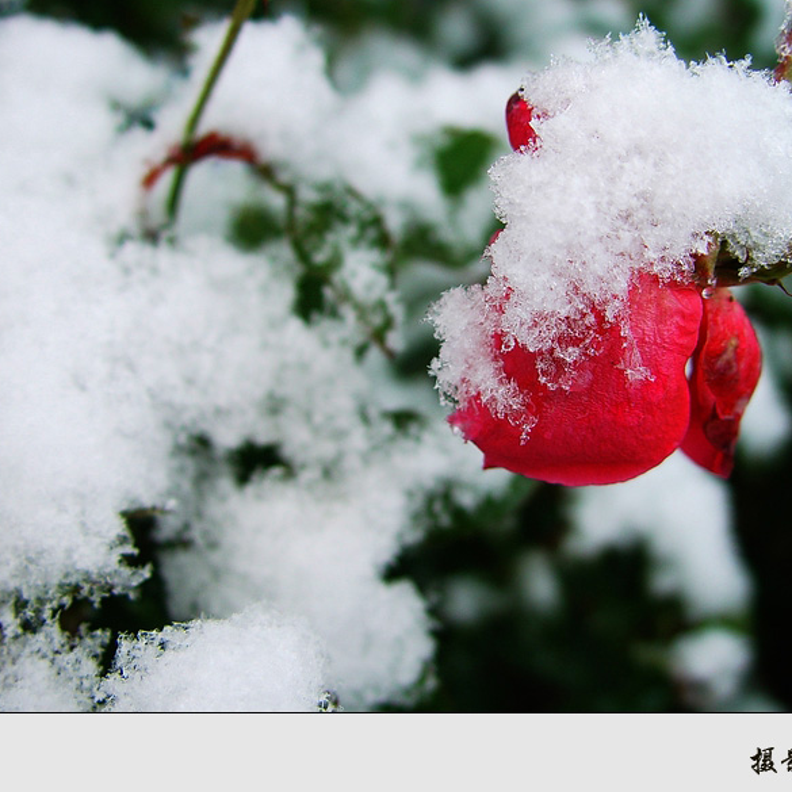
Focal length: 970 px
Seen from the camera, which is farther off, the red flower with snow at pixel column 622, row 381 or the green stem at pixel column 211, row 79? -> the green stem
please estimate depth for the surface at column 168, row 687
I need it in centimeters. No need to be exact. -> 17 cm
What's the range from the camera to the surface at column 283, row 348 (centimeters)? No need to be exact. -> 23 cm
